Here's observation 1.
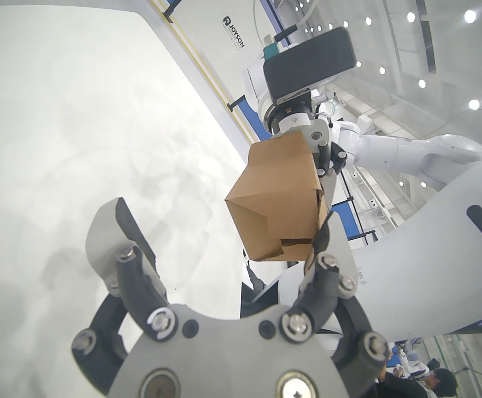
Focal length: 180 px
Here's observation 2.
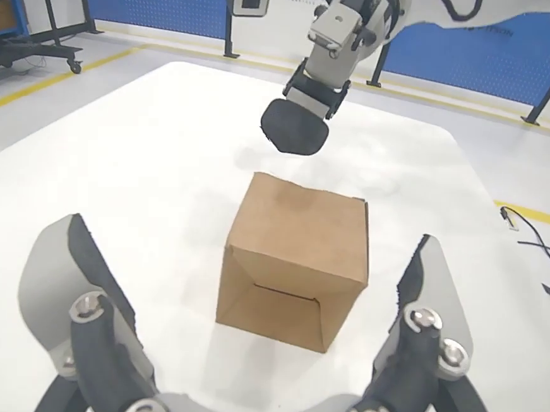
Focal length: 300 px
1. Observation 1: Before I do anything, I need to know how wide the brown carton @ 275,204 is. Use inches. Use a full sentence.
The width across the brown carton @ 275,204 works out to 3 in.
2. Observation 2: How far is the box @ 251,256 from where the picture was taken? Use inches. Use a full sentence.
The depth at the box @ 251,256 is 6 in.
